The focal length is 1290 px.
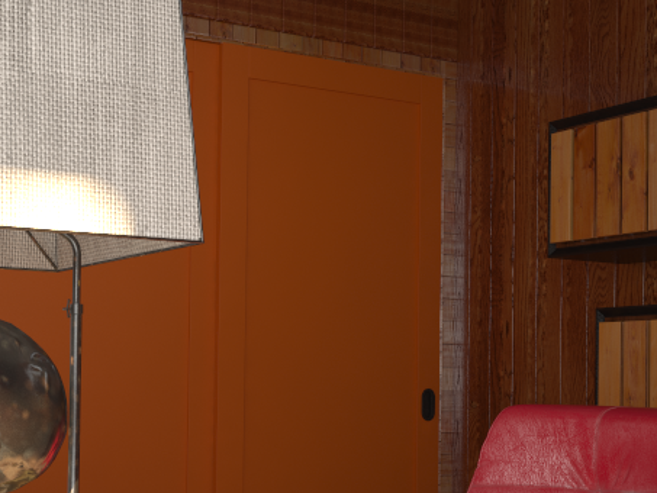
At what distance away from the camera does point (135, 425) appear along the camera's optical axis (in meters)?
3.92

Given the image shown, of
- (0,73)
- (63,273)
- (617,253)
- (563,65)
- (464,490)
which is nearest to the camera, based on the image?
(0,73)

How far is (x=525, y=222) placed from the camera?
424 centimetres

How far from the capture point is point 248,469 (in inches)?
161

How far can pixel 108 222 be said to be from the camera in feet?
2.99

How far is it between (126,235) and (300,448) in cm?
334

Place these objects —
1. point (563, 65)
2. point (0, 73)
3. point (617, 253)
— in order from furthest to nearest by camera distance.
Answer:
point (563, 65), point (617, 253), point (0, 73)

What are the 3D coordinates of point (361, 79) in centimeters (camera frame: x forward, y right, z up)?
(442, 11, 56)

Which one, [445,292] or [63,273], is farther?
[445,292]

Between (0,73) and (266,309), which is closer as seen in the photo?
(0,73)

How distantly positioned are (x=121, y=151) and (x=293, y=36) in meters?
3.42

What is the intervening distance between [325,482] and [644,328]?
53.3 inches

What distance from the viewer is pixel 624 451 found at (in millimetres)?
2310

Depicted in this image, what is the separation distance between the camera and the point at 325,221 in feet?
14.1

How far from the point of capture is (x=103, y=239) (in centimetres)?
111

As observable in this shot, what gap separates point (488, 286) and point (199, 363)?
3.40ft

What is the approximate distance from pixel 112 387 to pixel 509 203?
4.75ft

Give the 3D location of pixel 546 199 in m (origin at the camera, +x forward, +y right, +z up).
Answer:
(4.16, 0.70, 0.15)

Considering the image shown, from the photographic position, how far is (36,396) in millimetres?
982

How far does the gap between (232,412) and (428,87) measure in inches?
53.5

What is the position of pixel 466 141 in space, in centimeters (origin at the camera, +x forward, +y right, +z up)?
(455, 48, 36)

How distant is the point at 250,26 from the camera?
4201 mm

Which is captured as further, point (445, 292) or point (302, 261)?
point (445, 292)
